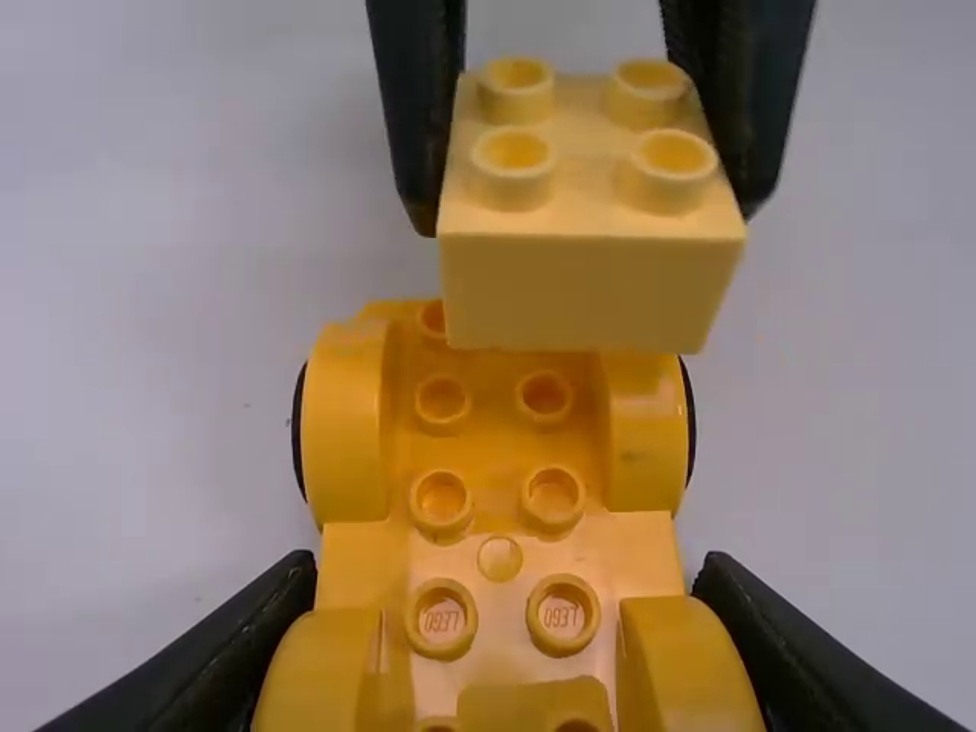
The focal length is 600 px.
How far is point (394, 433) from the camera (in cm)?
9.3
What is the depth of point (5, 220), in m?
0.145
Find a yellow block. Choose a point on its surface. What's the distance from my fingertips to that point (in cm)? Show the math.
Where the fingertips would meet: pixel (504, 587), depth ≈ 9.5 cm
Yellow block: pixel (590, 227), depth ≈ 6.2 cm
Ahead = object depth - fingertip depth = 6.2 - 9.5 = -3.3 cm
Right of the fingertips ≈ 0.9 cm
Down from the fingertips ≈ -4.9 cm
Distance = sqrt(ahead^2 + right^2 + down^2) = sqrt((-3.3)^2 + 0.9^2 + (-4.9)^2) = 6.0 cm
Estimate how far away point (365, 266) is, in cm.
13.8
